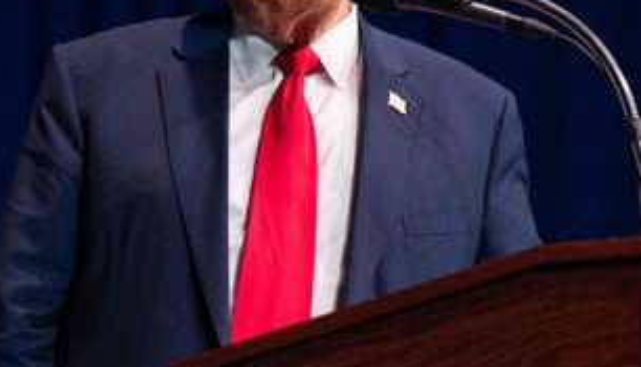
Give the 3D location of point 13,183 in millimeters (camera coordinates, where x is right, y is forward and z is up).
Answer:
(-286, 4897, 0)

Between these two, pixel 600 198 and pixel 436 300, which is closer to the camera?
pixel 436 300

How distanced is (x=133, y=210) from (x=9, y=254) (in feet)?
0.39

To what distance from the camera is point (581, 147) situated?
36.9ft

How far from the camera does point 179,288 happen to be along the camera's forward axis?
15.3 feet

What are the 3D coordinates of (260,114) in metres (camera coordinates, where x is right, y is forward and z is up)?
(-0.06, 4.93, 0.06)

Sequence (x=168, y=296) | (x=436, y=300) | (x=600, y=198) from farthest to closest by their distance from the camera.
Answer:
(x=600, y=198) → (x=168, y=296) → (x=436, y=300)

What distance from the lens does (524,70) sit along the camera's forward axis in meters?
11.3

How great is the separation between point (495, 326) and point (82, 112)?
1422 mm

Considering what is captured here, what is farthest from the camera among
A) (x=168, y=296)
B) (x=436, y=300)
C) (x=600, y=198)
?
(x=600, y=198)

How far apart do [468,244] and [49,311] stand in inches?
15.6

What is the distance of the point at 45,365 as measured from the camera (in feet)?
15.6

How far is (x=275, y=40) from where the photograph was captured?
5.02m

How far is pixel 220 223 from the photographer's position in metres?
4.72

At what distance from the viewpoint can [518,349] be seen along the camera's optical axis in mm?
3514

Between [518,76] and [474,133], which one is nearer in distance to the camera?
[474,133]

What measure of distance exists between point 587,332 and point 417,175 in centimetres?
142

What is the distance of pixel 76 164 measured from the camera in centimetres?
487

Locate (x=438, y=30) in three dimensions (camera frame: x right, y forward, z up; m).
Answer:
(0.26, 11.58, 0.34)

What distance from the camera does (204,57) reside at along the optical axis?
5.02 m

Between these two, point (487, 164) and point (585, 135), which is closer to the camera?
point (487, 164)

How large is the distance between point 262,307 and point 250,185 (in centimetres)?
19

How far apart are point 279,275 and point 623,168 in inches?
258
